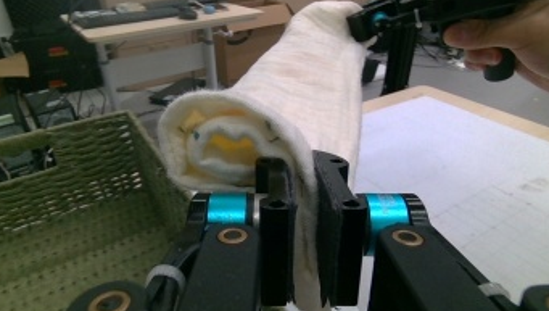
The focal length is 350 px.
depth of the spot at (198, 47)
200.5 centimetres.

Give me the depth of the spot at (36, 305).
31.5 centimetres.

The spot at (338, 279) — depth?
8.0 centimetres.

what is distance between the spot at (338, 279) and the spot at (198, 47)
207.9 centimetres.

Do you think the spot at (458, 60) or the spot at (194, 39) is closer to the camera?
The spot at (194, 39).

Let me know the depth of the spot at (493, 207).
44.3 centimetres.

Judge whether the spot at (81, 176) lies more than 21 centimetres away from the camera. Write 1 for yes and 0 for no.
1

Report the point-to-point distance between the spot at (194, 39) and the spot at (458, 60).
228.7 centimetres.

